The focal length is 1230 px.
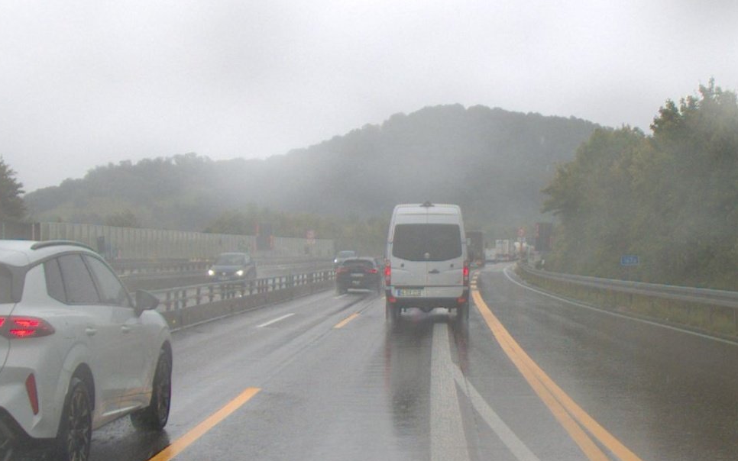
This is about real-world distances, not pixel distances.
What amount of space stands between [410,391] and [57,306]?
20.8 meters

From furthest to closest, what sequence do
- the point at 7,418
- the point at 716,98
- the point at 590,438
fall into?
the point at 716,98 → the point at 590,438 → the point at 7,418

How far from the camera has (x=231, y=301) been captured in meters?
31.3

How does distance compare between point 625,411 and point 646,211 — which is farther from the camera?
point 646,211

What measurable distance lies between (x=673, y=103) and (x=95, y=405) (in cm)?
3934

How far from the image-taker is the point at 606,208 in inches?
2813

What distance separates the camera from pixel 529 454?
931 cm

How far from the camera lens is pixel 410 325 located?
27.8 m

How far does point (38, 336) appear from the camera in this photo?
7.36 m

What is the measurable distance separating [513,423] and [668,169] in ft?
117

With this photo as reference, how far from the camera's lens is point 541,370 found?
52.7 feet

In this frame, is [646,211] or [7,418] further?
[646,211]

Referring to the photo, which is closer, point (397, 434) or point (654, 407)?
point (397, 434)

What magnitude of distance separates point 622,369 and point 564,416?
25710 millimetres

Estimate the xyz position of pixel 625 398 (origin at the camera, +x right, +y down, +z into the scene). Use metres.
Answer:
(7.66, 4.80, 36.40)

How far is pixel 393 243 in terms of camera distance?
28.0m

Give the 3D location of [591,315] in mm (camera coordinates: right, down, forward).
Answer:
(6692, 2439, 36751)

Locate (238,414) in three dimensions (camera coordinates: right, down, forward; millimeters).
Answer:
(-1220, 1656, 11704)

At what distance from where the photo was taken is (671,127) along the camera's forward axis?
44.3m

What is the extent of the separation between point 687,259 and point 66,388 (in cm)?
3892

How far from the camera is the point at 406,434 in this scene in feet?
90.9

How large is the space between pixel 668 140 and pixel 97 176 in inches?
1584

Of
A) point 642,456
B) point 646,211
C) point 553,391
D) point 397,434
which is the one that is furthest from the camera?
point 646,211
